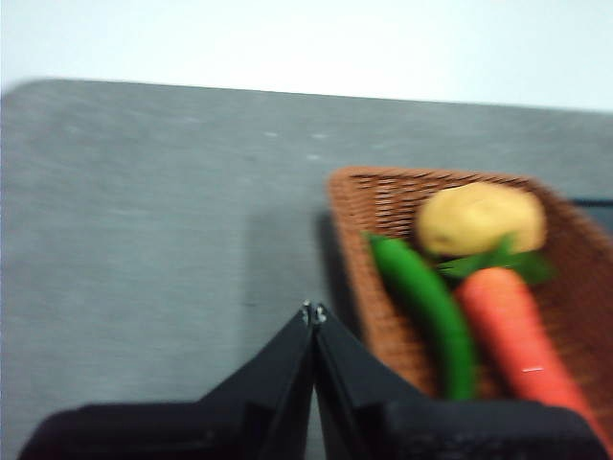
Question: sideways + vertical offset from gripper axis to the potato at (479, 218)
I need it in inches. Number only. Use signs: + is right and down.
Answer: (4.7, 1.2)

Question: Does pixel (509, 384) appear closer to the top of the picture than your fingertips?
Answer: no

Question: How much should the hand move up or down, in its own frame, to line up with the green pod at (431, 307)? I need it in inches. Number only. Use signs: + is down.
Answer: 2.6

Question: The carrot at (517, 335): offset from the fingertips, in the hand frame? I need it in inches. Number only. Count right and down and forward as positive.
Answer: (4.6, 2.9, 3.9)

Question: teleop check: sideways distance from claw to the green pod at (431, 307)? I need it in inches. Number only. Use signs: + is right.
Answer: 2.8

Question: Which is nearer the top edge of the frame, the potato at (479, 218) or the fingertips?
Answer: the potato at (479, 218)

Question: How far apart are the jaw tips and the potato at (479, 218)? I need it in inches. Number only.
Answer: 8.8

